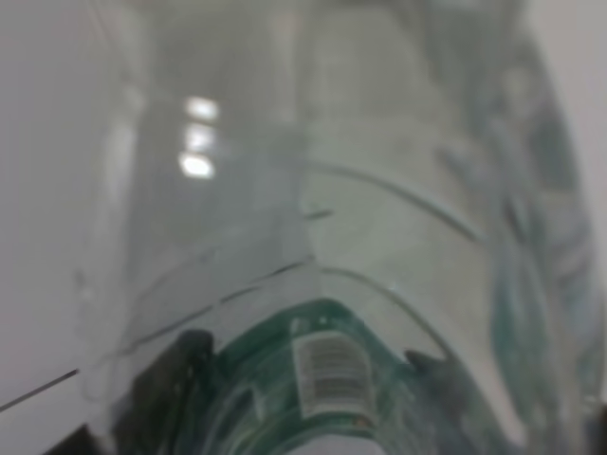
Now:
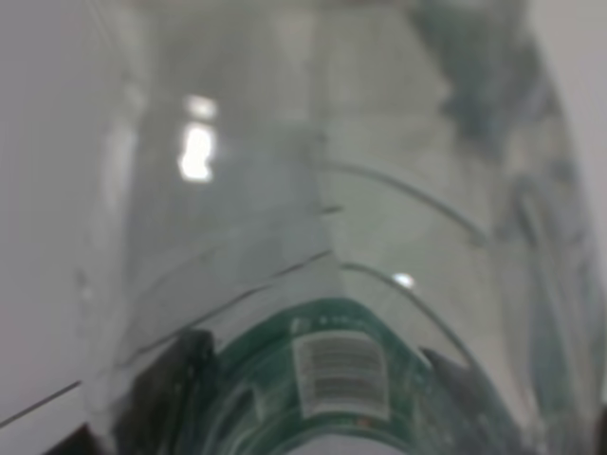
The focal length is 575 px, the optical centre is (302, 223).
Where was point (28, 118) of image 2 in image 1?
[21, 111]
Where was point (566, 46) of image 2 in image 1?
[561, 60]
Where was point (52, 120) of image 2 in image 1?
[45, 114]
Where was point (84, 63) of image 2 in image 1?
[80, 57]
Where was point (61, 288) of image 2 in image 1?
[48, 283]
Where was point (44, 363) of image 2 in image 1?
[27, 358]
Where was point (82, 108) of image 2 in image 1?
[77, 102]
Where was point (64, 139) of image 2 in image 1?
[56, 133]
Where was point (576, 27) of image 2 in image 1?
[571, 42]
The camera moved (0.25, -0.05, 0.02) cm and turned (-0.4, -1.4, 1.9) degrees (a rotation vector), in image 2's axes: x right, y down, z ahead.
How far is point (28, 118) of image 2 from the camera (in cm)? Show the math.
In image 1: (21, 111)
Lens distortion: small
Corrected for the turn = (21, 111) rotated by (0.4, 1.4, -1.9) degrees = (34, 117)
Disparity in x = 34 − 28 = 6 px, too small to triangulate
Depth ≈ 23.4 cm
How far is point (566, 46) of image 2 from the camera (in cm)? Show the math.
In image 1: (561, 60)
Lens distortion: small
Corrected for the turn = (561, 60) rotated by (0.4, 1.4, -1.9) degrees = (573, 45)
Disparity in x = 573 − 566 = 7 px, too small to triangulate
Depth ≈ 20.8 cm
